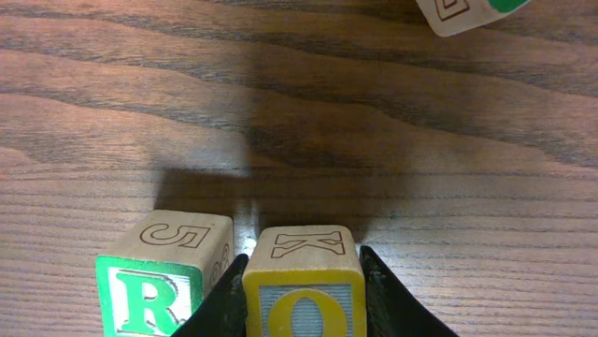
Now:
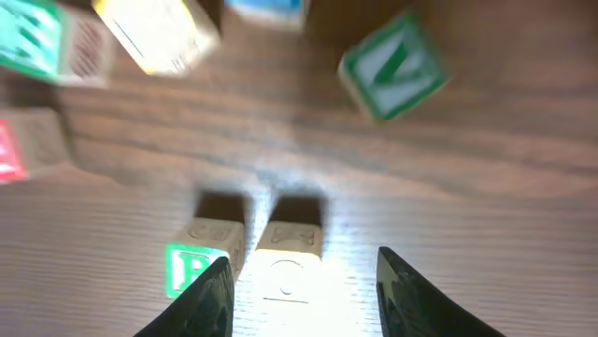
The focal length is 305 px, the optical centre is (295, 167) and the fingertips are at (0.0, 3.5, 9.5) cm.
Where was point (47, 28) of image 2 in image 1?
out of view
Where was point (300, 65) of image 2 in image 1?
out of view
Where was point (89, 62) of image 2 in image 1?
out of view
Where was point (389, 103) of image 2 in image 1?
out of view
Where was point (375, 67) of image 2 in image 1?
out of view
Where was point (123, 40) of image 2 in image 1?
out of view
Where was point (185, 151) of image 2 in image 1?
[134, 103]
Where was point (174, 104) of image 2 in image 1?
[112, 25]
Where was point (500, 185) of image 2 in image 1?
out of view
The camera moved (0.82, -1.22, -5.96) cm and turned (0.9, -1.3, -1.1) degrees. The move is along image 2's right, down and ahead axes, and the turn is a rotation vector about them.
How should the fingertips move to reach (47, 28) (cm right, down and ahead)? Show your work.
In image 1: out of view, so can't triangulate
Depth by eye ≈ 12.1 cm
Right of the camera ≈ -10.0 cm
Down from the camera ≈ -5.6 cm
Offset = (right, down, depth) − fingertips = (-10.0, -5.6, 12.1) − (0.0, 3.5, 9.5) = (-10.0, -9.1, 2.6) cm
Between the fingers? no
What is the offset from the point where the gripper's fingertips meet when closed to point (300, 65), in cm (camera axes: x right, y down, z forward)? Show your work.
In image 1: out of view, so can't triangulate
Depth by eye ≈ 14.4 cm
Right of the camera = (x − centre x) × depth / focal length = (300 − 295) × 14.4 / 305 = 0.2 cm
Down from the camera = (y − centre y) × depth / focal length = (65 − 167) × 14.4 / 305 = -4.8 cm
Offset = (right, down, depth) − fingertips = (0.2, -4.8, 14.4) − (0.0, 3.5, 9.5) = (0.2, -8.3, 4.9) cm
Between the fingers? no
